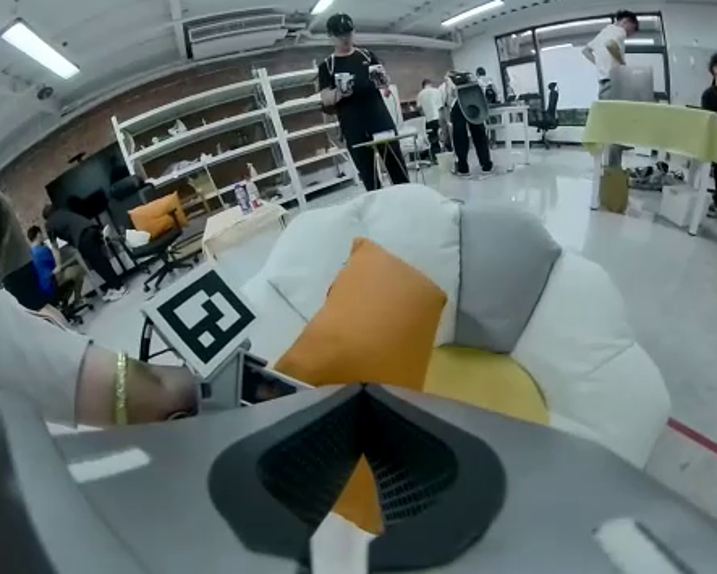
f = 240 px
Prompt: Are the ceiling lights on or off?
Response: The ceiling lights are on.

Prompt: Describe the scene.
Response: A pale padded sofa with an orange cushion sits in a bright, busy workroom. Several people stand or work around it, with white shelves against a brick wall and tables further back. Part of someone's arm and a black-and-white square marker are visible on the left.

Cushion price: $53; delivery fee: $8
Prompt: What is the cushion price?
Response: The cushion price is $53.

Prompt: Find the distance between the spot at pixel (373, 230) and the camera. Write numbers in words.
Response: fifty centimetres

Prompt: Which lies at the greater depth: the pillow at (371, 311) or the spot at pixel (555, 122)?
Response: the spot at pixel (555, 122)

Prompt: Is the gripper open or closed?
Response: Unclear from this view

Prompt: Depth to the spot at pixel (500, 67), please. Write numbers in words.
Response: three hundred fifty-nine centimetres

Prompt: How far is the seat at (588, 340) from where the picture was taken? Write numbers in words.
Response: thirty-four centimetres

